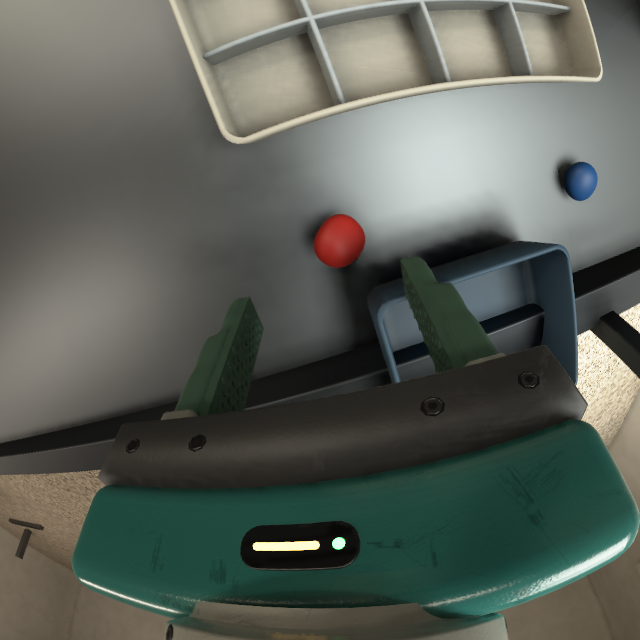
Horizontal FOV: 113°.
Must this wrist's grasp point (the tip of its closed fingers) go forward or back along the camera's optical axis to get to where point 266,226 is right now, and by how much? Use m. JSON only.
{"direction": "forward", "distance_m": 0.022}

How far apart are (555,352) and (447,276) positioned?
10.9cm

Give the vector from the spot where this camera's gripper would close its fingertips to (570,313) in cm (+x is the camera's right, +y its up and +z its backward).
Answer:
(14.6, -0.8, -0.1)

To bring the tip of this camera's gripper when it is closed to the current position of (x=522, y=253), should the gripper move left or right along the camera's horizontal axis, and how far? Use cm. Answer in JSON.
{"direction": "right", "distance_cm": 10.5}

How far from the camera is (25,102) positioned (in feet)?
0.356

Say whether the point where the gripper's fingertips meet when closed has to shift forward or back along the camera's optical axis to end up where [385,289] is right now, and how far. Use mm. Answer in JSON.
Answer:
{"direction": "forward", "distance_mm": 24}

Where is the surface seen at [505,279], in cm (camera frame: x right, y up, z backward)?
(12.4, 2.7, -19.1)

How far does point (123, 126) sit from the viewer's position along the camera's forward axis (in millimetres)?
133

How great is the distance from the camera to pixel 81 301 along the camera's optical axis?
186 millimetres

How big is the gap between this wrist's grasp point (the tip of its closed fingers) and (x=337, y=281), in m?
0.045

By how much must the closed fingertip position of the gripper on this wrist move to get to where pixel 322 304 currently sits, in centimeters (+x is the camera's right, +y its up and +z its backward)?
(-0.2, -0.2, -5.1)

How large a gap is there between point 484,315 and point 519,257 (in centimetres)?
6.2

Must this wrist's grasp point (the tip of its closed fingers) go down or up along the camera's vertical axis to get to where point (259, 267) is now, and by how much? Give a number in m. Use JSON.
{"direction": "up", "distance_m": 0.019}

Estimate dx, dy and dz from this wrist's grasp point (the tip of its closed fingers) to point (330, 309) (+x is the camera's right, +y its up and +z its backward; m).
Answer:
(0.003, -0.005, -0.053)

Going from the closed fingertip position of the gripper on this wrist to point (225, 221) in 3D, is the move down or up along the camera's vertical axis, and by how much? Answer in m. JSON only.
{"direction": "up", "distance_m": 0.044}

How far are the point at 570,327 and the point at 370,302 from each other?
0.128m

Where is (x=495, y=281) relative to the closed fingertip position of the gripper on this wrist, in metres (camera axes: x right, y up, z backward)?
(0.112, 0.014, -0.040)

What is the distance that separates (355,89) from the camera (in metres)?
0.135

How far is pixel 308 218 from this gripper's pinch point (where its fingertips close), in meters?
0.051

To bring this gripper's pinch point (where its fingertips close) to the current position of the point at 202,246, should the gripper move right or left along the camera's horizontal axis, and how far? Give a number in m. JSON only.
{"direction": "left", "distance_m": 0.072}
